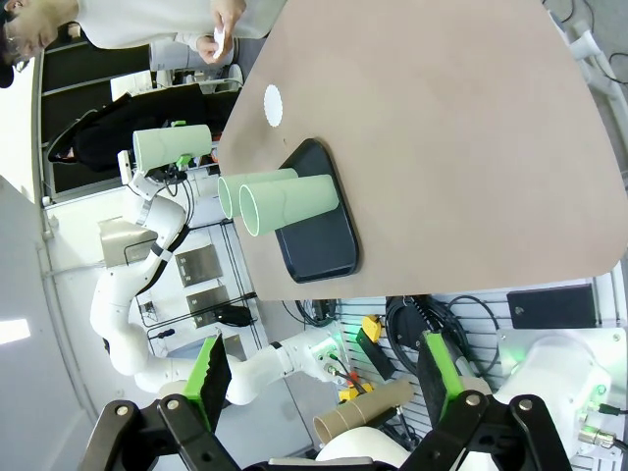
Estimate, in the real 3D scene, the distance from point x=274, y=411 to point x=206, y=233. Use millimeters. 2514 millimetres.
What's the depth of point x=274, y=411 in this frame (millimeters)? 4348 millimetres.
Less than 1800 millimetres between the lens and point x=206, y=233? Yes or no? No.
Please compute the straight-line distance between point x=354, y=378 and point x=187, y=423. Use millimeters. 1006 millimetres.
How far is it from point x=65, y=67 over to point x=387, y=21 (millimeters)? 5325 millimetres.
